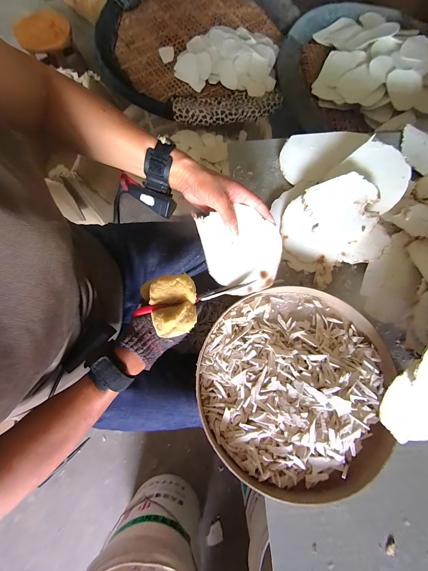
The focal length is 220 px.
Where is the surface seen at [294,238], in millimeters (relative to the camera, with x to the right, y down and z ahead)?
(154, -89, 414)

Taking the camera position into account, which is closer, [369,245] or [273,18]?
[369,245]

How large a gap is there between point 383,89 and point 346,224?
73.3 centimetres

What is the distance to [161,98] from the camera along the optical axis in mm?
852

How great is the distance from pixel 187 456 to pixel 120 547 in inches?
13.09

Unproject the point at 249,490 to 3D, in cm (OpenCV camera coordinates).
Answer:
(10.3, 59.7, 63.6)

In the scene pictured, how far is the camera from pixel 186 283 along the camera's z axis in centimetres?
27.7

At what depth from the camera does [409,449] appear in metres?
0.352

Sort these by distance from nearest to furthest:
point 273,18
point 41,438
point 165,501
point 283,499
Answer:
1. point 41,438
2. point 283,499
3. point 165,501
4. point 273,18

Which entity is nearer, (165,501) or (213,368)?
(213,368)

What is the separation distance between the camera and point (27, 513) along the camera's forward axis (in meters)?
0.703

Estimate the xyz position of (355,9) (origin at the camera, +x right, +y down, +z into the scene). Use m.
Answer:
(0.636, -1.237, 0.978)

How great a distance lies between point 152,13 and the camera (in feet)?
3.194

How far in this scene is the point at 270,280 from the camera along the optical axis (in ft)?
1.148

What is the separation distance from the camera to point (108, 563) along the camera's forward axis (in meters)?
0.454

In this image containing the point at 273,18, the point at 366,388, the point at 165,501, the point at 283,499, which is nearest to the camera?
the point at 283,499

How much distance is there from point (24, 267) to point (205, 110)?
0.885 m

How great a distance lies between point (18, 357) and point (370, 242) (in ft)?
1.698

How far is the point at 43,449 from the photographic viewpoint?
222 mm

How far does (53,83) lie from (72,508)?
1.120 m

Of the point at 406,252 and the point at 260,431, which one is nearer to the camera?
the point at 260,431

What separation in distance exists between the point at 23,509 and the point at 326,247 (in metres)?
1.180

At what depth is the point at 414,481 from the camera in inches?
13.48
